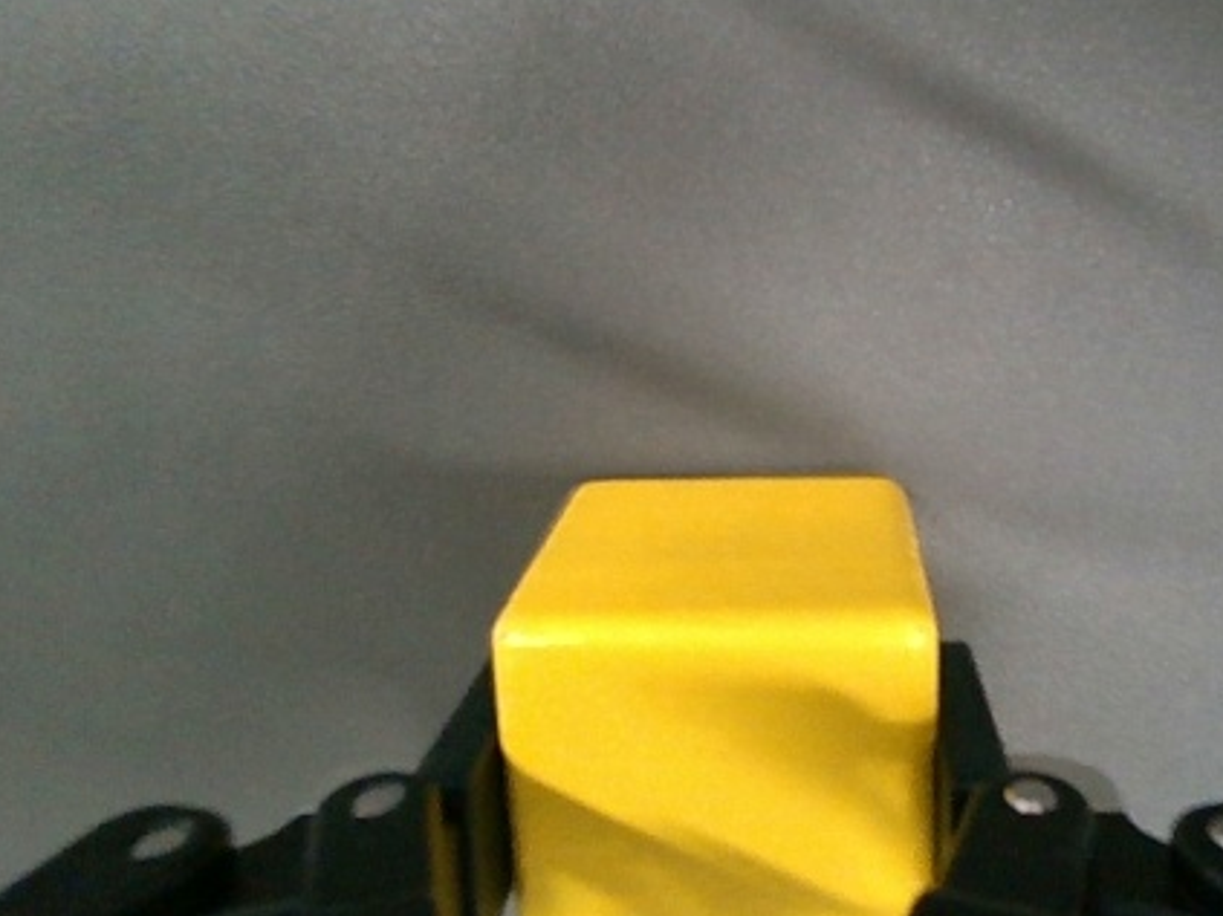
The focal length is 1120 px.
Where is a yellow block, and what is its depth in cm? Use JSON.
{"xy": [712, 645], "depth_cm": 12.5}
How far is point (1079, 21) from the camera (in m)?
0.16
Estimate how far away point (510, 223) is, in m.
0.16
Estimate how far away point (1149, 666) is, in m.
0.18
